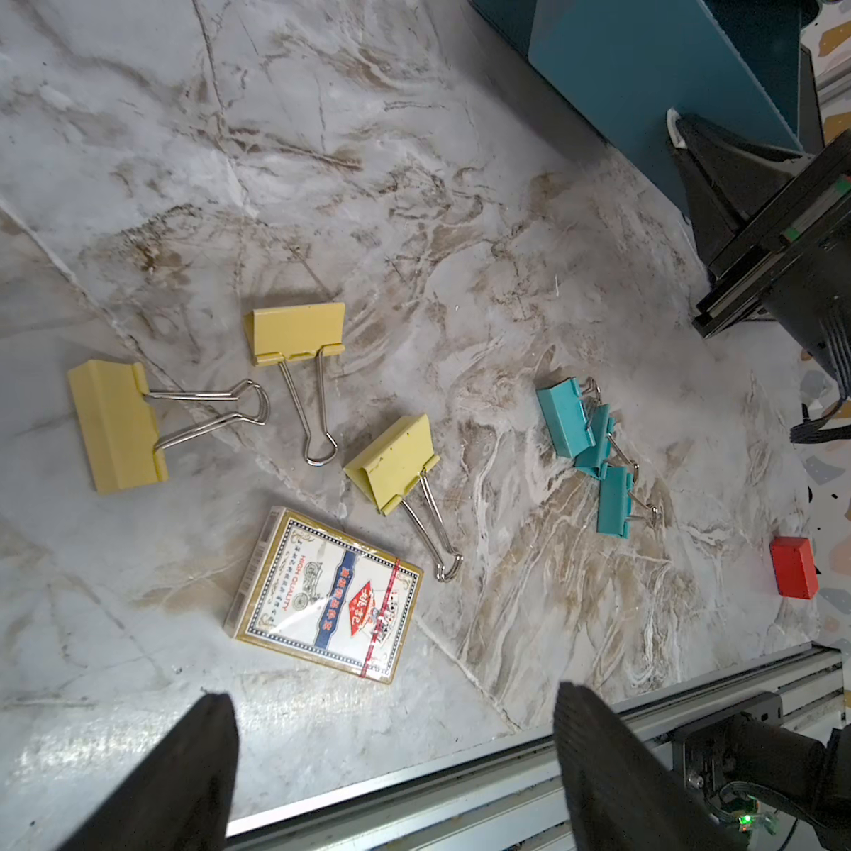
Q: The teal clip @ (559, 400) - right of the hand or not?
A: yes
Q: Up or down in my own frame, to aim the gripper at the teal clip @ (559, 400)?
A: down
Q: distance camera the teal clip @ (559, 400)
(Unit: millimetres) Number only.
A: 338
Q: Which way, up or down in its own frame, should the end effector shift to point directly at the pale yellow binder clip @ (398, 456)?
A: down
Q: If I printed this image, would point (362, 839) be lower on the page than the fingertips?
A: yes
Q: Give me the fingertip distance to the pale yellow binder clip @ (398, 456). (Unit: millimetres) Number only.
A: 174
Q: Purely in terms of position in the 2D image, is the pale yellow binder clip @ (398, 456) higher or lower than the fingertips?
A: higher
